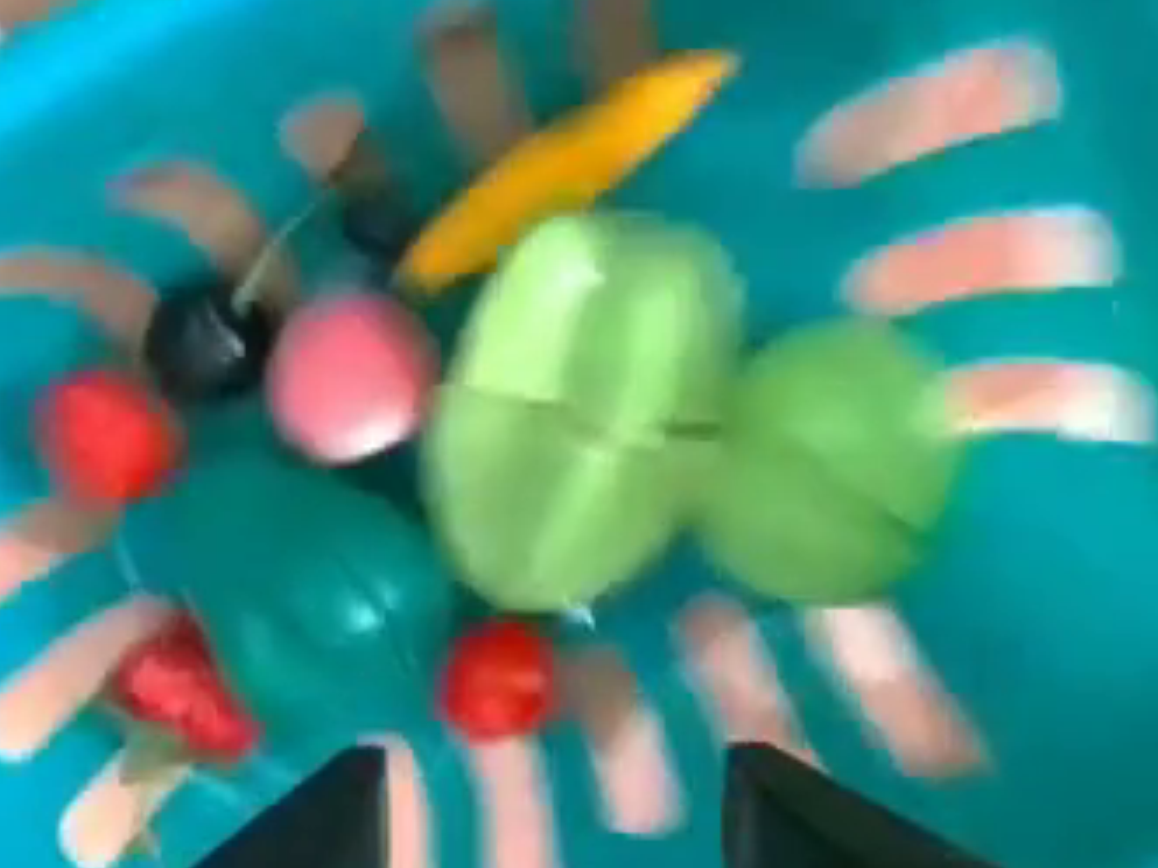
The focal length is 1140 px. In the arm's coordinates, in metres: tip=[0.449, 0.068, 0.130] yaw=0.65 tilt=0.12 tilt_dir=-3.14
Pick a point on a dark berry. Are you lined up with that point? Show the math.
Dark berry: pixel (201, 330)
Spot straight below the gripper: (571, 556)
Offset right in the picture: about -0.070 m
Offset up in the picture: about 0.037 m
Picture right, in the arm's axes = (cos(yaw), sin(yaw)) = (cos(0.65), sin(0.65)) = (0.796, 0.605)
Picture up, in the arm's axes = (-sin(yaw), cos(yaw)) = (-0.605, 0.796)
Move = offset right * picture right + offset up * picture up = -0.070 * (0.796, 0.605) + 0.037 * (-0.605, 0.796) = (-0.078, -0.013) m
New position = tip + move = (0.449, 0.068) + (-0.078, -0.013) = (0.371, 0.055) m
Distance to move = sqrt((-0.078)^2 + (-0.013)^2) = 0.079 m
Lined up (within 0.02 m)? 0.079 >= 0.02, so no
